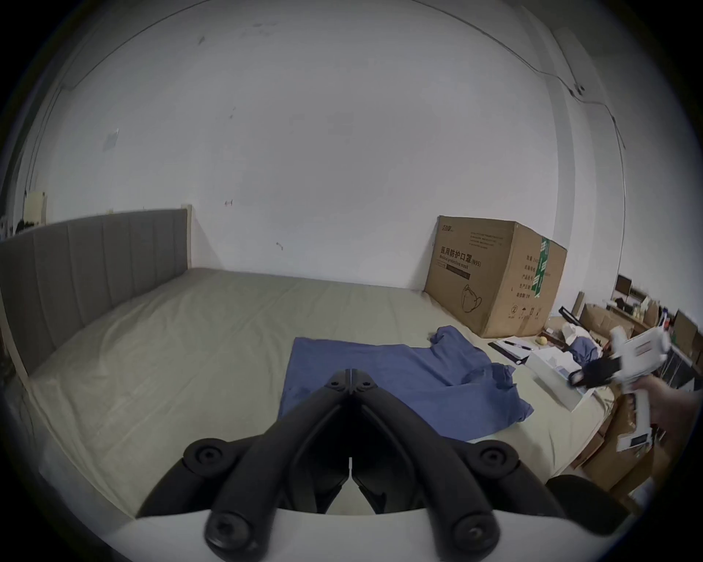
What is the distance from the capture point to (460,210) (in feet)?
3.96

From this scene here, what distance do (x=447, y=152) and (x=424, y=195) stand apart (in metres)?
0.36

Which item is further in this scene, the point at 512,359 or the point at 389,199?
the point at 389,199

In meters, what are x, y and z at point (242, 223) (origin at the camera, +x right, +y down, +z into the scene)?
(-0.622, -0.336, 1.054)

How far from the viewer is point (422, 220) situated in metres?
1.20

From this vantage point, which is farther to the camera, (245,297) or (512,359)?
(245,297)

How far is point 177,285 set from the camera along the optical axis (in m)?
0.75

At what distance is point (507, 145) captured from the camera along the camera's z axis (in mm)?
1097

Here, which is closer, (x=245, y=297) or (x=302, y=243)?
(x=245, y=297)

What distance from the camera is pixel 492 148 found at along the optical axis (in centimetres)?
109.7

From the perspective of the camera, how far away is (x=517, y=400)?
14.45 inches

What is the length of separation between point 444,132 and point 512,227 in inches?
33.77

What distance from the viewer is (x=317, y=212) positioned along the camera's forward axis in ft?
3.61

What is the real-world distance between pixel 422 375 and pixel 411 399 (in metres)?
0.10

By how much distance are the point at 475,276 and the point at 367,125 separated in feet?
3.31

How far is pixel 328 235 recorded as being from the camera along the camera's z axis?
1147mm

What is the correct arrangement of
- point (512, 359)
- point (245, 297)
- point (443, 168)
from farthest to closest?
point (443, 168) → point (245, 297) → point (512, 359)

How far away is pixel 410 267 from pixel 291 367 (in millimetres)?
1017

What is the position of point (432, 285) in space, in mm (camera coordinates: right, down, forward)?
(502, 23, 1230)

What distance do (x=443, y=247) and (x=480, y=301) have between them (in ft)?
1.48

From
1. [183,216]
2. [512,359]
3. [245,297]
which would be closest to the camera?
[512,359]

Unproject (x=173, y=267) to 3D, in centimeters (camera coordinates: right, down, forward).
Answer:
(-95.1, -7.6, 83.7)

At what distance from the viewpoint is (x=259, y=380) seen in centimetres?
39.1
